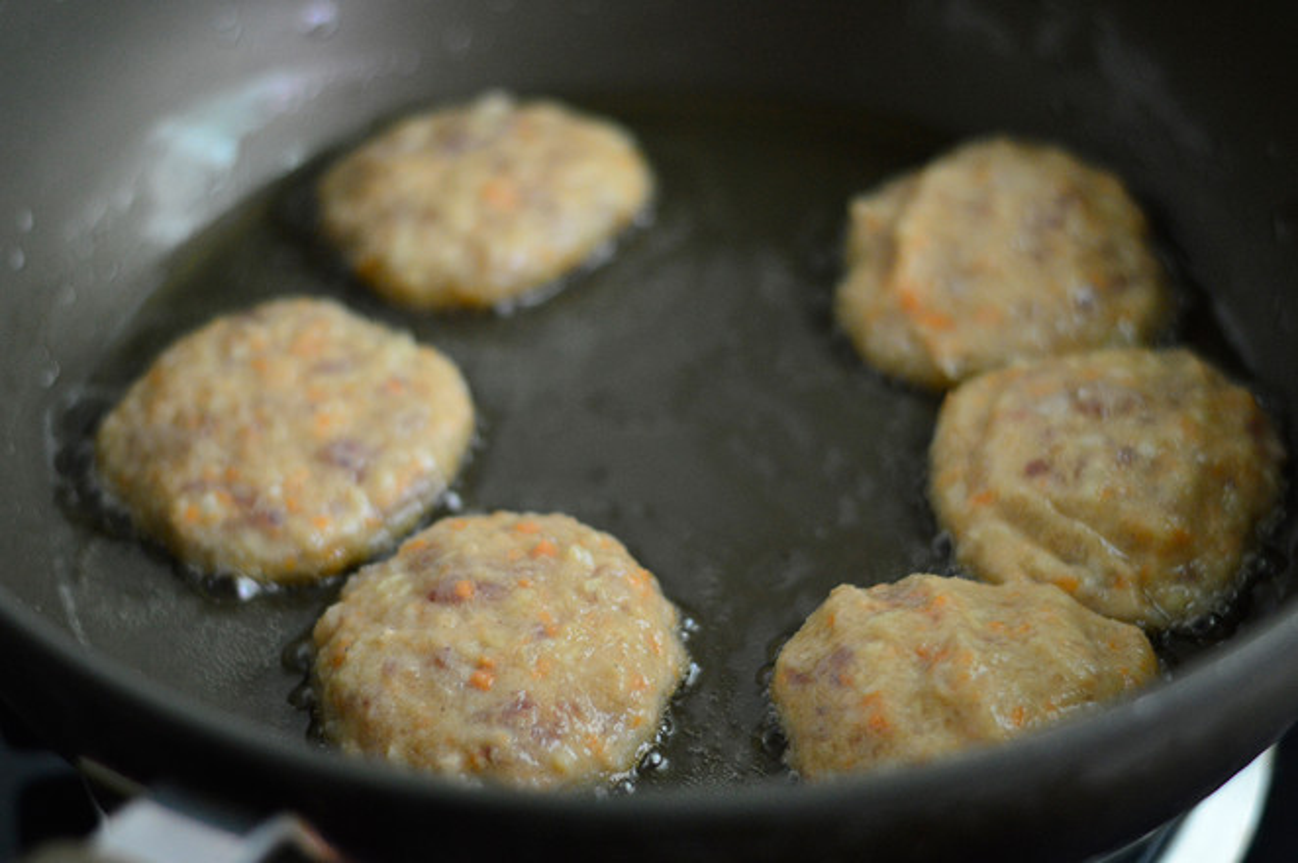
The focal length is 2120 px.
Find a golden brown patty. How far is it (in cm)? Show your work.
Location: (944, 669)
Edges: (771, 693), (1148, 642)
Span in the image = √((1148 − 771)² + (693 − 642)²) = 380 px
Actual span ≈ 6.5 cm
Distance = focal length × actual span ÷ span in the image = 2120 × 6.5 ÷ 380 = 36.3 cm
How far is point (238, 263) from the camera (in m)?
0.465
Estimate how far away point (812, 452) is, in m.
0.424
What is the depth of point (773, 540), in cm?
40.8
